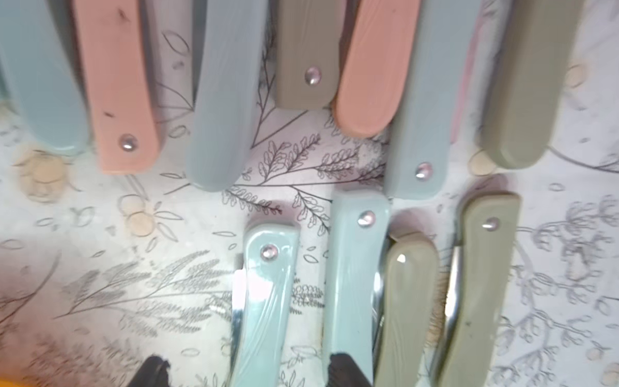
What depth does the camera see the surface at (233, 272) at (centimetres)? No need to be exact.
14cm
Is the surface at (227, 13) or the surface at (498, 108) the nearer one?
the surface at (227, 13)
Work out how far the surface at (403, 68) is from the camera's viewpoint. Give it in centimetres. No need to be exact.
12cm
Based on this photo, what's the distance between the surface at (227, 13) and the surface at (403, 68) (centimetres)? No need to be exact.
6cm
The surface at (488, 365) — depth (centimetres)? No need to be exact.
17cm
